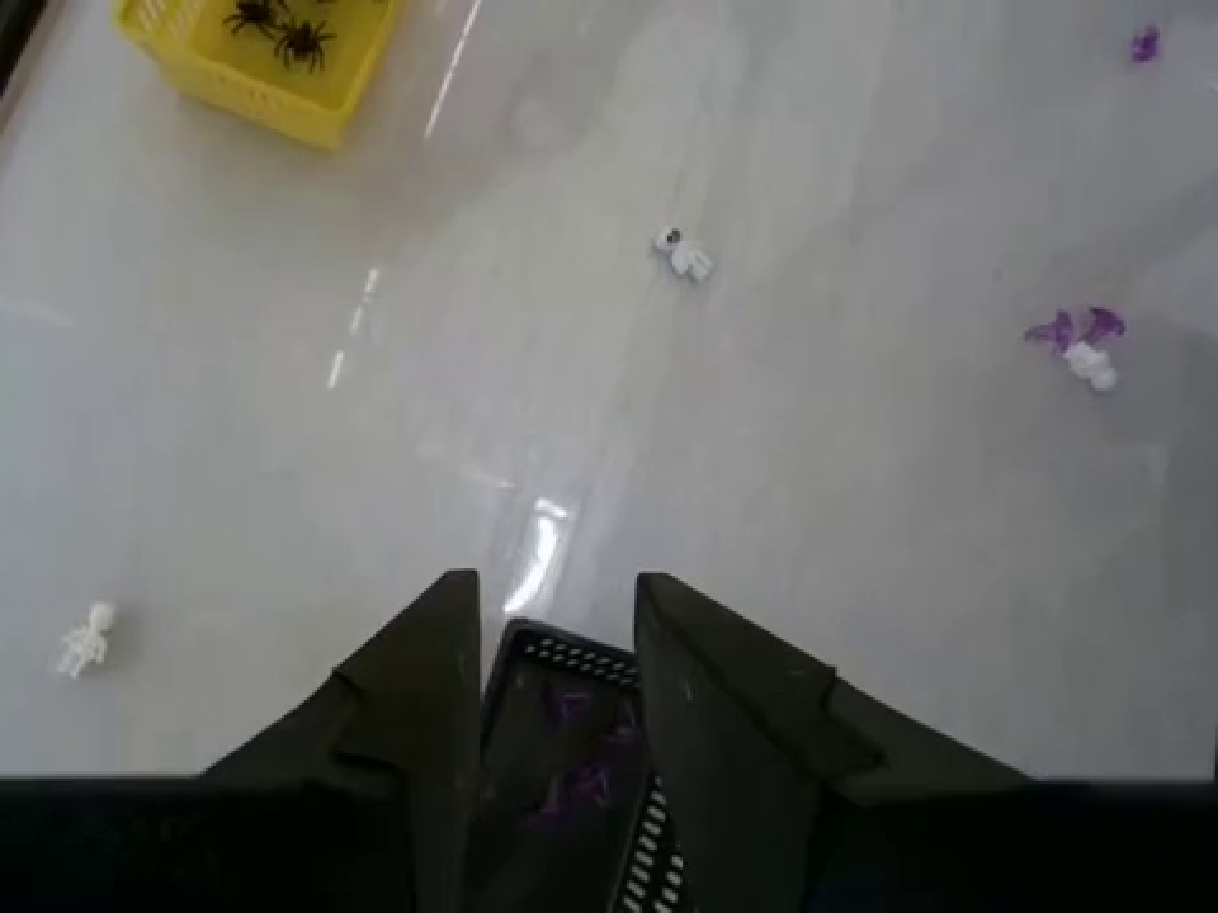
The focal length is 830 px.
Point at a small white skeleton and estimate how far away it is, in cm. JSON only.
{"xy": [87, 637], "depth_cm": 35.9}
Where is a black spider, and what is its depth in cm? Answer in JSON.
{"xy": [303, 39], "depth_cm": 42.6}
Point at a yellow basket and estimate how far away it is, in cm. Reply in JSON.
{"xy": [216, 79], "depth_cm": 37.1}
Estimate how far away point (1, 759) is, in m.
0.35
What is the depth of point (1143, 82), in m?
0.52
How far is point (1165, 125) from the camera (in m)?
0.52
